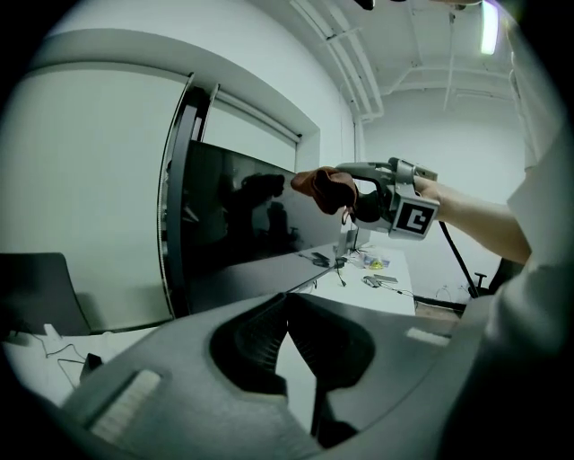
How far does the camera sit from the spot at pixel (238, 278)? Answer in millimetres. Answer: 268 millimetres.
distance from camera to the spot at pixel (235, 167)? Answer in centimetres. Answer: Estimated at 22.3 centimetres.
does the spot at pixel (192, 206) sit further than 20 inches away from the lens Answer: Nope.
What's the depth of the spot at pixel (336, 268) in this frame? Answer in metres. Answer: Somewhere near 0.851 metres.
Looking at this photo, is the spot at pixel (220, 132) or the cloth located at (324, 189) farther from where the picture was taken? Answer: The spot at pixel (220, 132) is deeper.
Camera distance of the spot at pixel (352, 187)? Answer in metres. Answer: Close to 0.185 metres.
